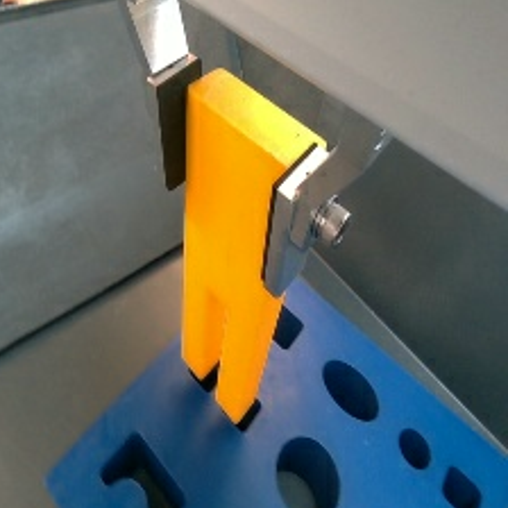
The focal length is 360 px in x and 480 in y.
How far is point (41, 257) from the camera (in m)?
0.326
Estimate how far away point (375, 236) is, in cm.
35.9
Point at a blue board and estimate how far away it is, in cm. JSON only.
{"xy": [348, 466], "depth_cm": 23.8}
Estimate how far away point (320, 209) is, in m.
0.108
